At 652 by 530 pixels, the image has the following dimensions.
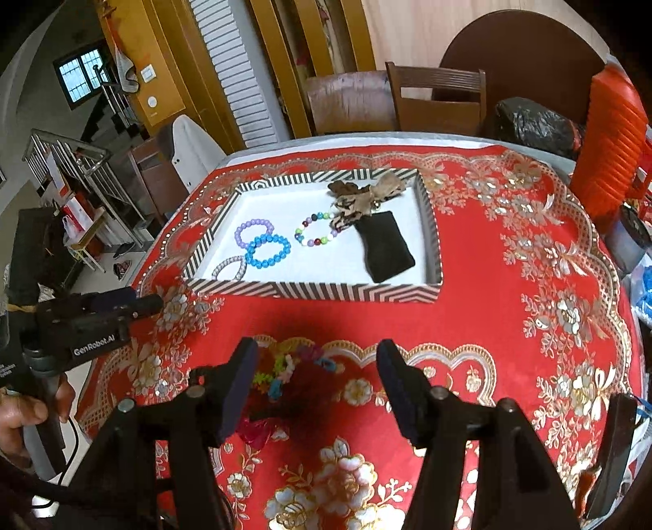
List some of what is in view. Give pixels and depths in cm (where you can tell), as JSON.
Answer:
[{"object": "orange container", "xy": [611, 143]}, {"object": "striped-rim white tray", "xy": [310, 292], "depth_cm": 27.6}]

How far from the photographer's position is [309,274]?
313 mm

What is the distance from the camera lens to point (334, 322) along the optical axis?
269 millimetres

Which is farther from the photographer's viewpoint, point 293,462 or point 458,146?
point 458,146

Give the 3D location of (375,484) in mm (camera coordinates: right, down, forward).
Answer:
(52, 180, 158)

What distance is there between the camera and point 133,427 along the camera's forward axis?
54 mm

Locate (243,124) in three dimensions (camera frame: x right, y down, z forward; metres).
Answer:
(-0.361, -0.776, 1.042)

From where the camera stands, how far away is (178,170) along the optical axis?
0.916 meters

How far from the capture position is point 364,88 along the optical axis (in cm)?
76.0

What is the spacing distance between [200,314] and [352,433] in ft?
0.805

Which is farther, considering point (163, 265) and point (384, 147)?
point (384, 147)

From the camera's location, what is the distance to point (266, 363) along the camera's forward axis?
0.835 feet

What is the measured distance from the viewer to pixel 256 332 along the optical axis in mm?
283

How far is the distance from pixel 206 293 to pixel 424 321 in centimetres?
29.0

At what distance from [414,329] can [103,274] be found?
9.594ft

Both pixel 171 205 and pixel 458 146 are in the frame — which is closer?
pixel 458 146

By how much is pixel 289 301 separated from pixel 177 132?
95.8 centimetres

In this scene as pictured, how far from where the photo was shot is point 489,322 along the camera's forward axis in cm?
22.1
